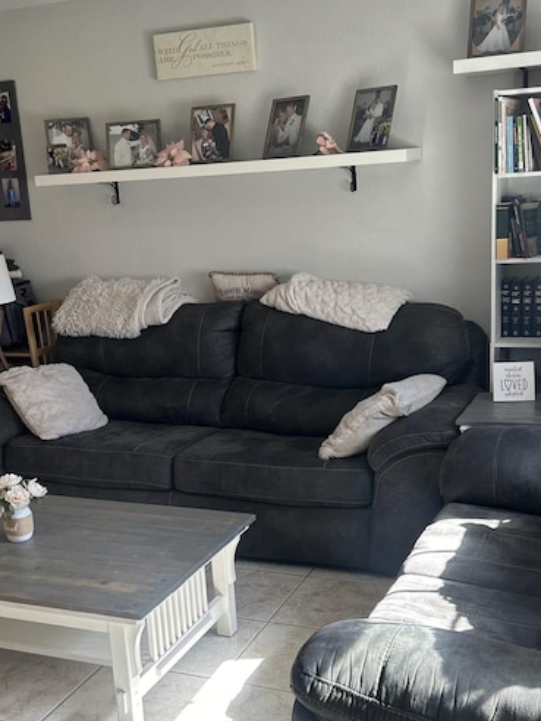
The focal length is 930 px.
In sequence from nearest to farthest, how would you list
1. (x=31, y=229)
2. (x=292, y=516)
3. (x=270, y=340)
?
(x=292, y=516) → (x=270, y=340) → (x=31, y=229)

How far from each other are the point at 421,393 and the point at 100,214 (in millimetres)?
2132

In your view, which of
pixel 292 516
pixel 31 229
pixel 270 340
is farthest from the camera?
pixel 31 229

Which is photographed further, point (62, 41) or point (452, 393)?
point (62, 41)

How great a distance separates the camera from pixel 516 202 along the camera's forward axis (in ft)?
12.3

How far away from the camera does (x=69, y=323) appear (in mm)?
4571

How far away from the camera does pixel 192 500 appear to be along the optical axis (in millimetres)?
3724

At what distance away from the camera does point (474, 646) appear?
68.8 inches

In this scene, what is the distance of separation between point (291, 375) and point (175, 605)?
5.11 feet

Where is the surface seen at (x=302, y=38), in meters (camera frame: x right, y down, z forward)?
(0.14, -1.43, 4.25)

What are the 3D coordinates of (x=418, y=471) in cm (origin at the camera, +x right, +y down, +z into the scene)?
(53, 40, 331)

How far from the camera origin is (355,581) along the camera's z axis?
3490 mm

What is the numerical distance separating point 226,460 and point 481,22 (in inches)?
79.5

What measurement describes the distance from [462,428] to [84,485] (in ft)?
5.29

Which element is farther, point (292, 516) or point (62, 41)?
point (62, 41)

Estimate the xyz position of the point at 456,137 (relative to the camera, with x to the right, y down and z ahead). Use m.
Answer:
(0.80, -0.95, 4.06)

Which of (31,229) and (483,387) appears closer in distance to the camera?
(483,387)

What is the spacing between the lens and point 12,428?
4075mm

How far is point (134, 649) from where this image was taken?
2514 mm

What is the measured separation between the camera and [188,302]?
4492mm

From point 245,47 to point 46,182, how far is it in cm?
115

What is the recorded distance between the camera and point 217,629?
3.09 metres

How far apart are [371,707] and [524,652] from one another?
310 millimetres
